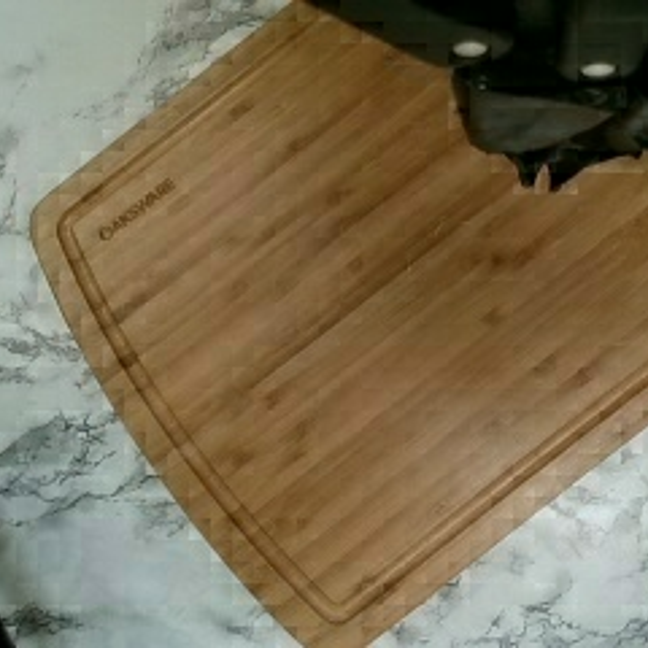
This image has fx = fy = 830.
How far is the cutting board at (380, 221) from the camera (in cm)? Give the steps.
True size: about 29.7 cm
Edges: (244, 47), (580, 477)
Size in the image = sqrt((580 - 244)^2 + (477 - 47)^2) = 546 px
Distance = focal length * true size / size in the image = 830 * 29.7 / 546 = 45.1 cm
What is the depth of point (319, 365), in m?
0.431
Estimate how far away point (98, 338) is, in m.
0.452
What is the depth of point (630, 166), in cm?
42.3
